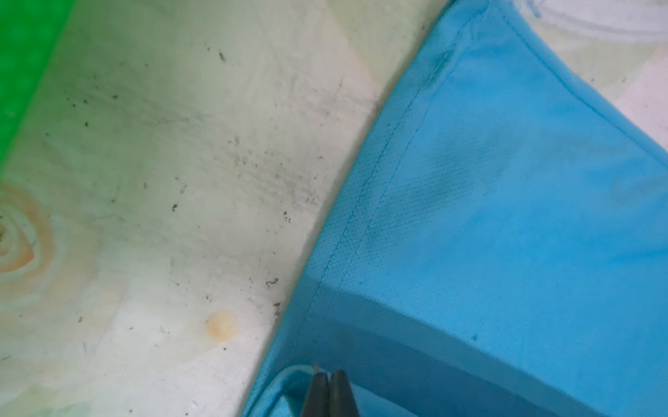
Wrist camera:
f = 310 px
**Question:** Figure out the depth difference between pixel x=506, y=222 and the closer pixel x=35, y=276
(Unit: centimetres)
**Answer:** 3.6

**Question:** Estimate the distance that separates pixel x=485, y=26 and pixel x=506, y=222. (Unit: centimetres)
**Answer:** 8.0

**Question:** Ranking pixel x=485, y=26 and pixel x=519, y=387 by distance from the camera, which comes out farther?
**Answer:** pixel x=519, y=387

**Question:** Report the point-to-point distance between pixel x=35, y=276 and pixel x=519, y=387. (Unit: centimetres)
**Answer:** 21.6

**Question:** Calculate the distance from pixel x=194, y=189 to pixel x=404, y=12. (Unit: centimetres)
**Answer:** 10.7

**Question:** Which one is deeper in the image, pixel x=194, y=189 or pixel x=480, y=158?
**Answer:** pixel x=480, y=158

